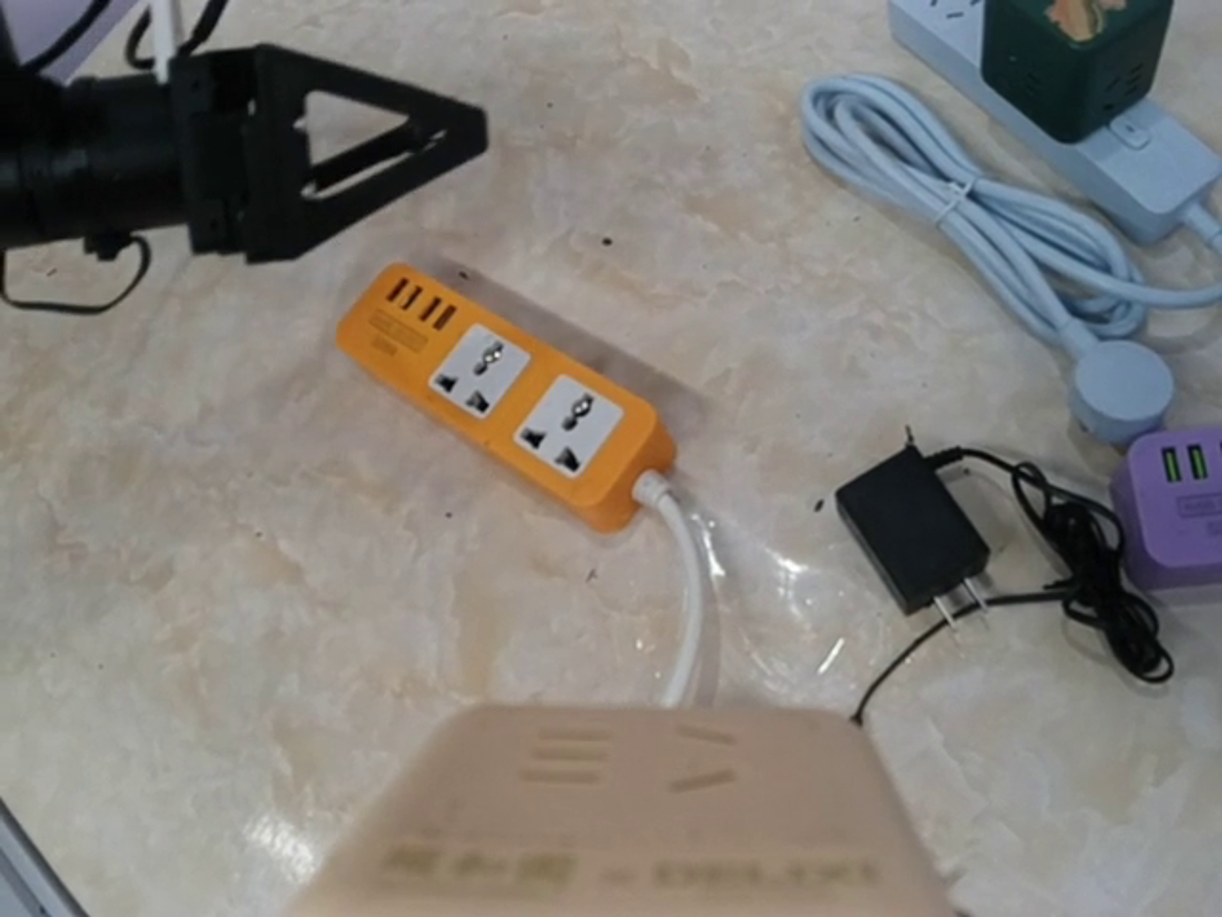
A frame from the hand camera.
If the camera's axes are x right, y down, z forward, what are the coordinates of the orange socket strip relative to the camera, in mm?
=> -17, -15, 378
Where is the black adapter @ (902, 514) located with respect to the camera? Answer as x, y, z in mm, with axes x right, y down, z forward.
=> 106, 20, 334
